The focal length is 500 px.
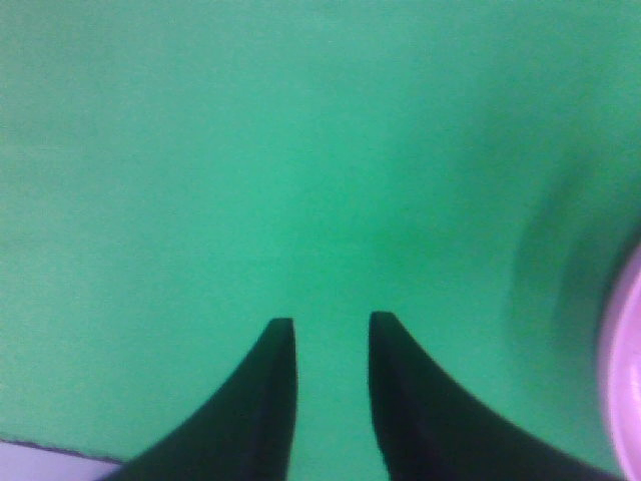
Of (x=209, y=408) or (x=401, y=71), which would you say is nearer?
(x=209, y=408)

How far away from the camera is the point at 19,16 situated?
23.7 centimetres

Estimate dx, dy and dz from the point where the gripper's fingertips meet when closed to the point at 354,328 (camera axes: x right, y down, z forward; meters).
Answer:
(0.016, 0.020, 0.124)

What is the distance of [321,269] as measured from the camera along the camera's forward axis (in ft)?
0.793

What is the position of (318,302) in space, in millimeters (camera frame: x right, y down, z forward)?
(-1, 39, 244)

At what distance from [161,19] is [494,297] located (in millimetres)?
203

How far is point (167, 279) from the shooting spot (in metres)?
0.246

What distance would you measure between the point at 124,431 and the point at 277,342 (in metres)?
0.199

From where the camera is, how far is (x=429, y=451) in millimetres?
70

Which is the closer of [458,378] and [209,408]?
[209,408]

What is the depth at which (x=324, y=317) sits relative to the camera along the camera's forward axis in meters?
0.245

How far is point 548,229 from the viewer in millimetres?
234

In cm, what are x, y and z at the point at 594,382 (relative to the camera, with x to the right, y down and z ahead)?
(13.1, 7.7, 24.2)

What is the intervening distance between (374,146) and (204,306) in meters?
0.113

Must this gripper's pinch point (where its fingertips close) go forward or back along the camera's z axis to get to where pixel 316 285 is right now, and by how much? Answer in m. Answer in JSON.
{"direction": "forward", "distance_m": 0.122}

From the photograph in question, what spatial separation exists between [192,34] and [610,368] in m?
0.248

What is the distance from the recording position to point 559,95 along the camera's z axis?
227 mm

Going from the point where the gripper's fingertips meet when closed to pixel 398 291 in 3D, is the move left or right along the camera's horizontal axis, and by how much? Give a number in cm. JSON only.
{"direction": "right", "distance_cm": 3.7}

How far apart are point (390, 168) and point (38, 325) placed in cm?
19.1

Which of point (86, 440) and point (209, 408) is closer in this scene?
point (209, 408)

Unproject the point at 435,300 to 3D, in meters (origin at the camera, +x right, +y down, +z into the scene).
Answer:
(0.055, 0.037, 0.241)

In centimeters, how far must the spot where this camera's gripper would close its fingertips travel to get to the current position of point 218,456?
5.8

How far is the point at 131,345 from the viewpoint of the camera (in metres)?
0.252

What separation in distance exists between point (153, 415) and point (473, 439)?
0.223 meters

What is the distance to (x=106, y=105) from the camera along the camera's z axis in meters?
0.239
